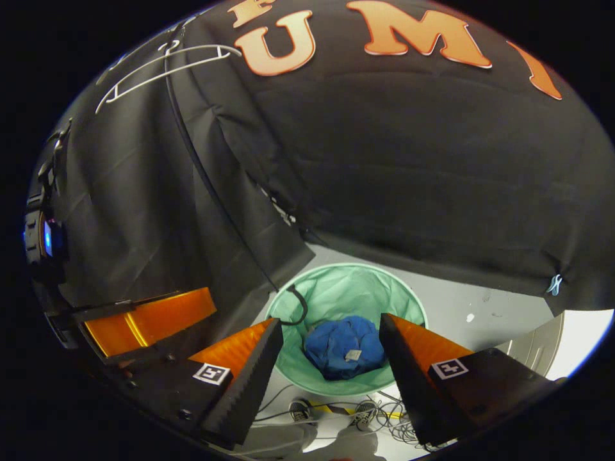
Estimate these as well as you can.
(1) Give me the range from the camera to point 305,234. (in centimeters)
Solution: 117.0 cm
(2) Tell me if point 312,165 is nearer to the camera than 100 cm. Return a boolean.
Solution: True
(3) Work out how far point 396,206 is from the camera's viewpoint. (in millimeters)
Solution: 743 mm
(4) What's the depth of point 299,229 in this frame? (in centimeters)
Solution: 116.0 cm
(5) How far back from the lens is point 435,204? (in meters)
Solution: 0.648 m
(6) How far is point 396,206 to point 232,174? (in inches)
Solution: 28.9 in
